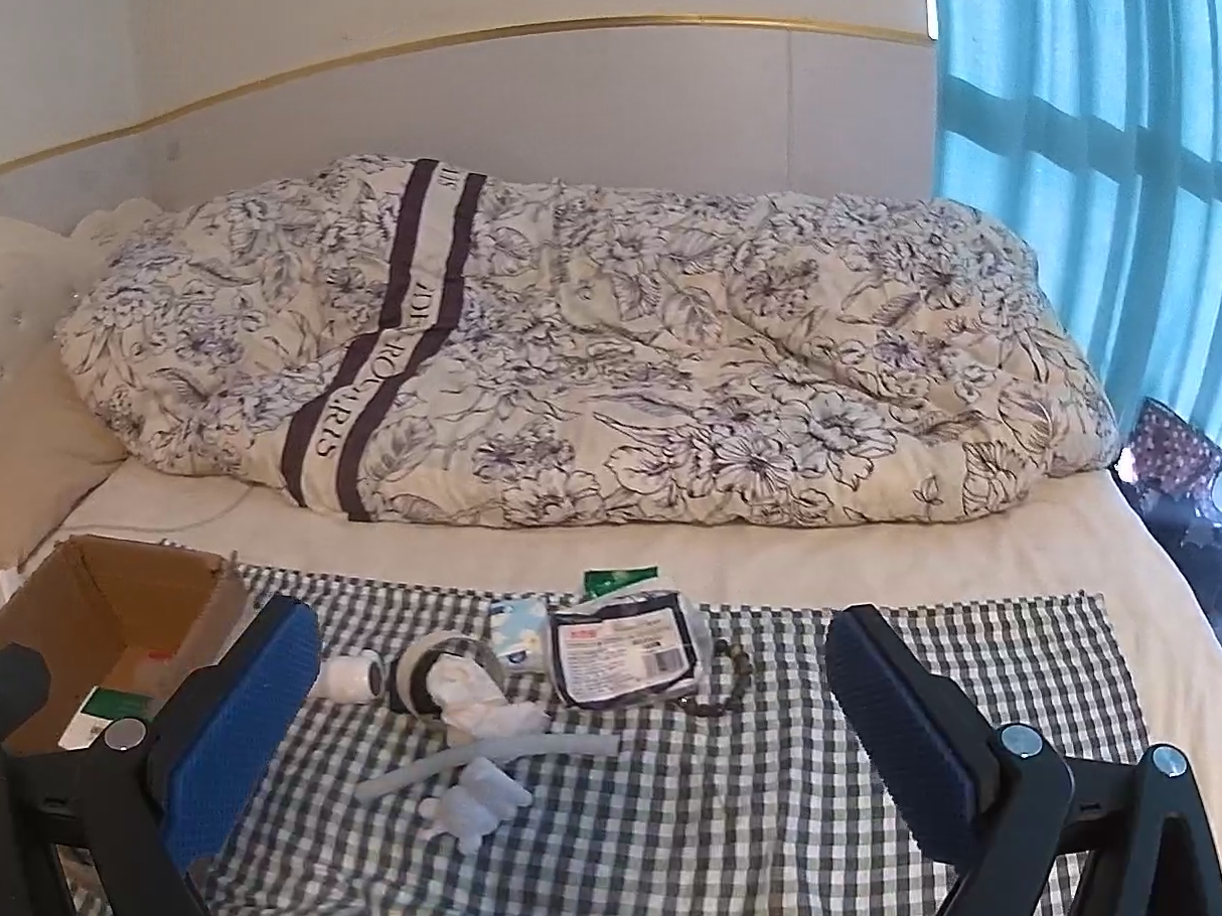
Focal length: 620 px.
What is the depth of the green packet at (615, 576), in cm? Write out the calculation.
True size: about 6.2 cm
Endpoints: (582, 587), (649, 566)
Size in pixels = sqrt((649 - 582)^2 + (587 - 566)^2) = 70 px
Distance from the camera = focal length * true size / size in pixels = 620 * 6.2 / 70 = 54.9 cm
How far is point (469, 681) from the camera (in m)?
0.431
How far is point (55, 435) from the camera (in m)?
0.756
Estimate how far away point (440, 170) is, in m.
1.017
